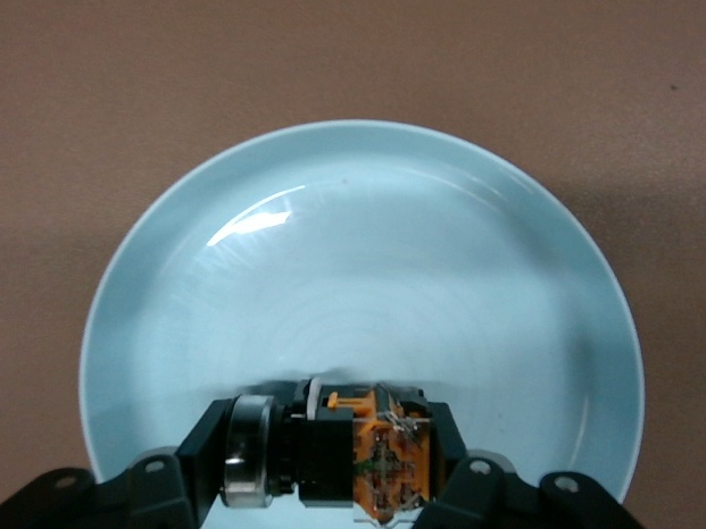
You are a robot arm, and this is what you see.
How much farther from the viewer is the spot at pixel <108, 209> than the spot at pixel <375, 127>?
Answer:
around 2.3 centimeters
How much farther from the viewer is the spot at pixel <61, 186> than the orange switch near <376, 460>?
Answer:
around 3.3 centimeters
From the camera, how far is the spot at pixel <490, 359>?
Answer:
around 14.9 centimeters
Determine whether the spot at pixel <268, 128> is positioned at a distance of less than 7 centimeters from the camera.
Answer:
no
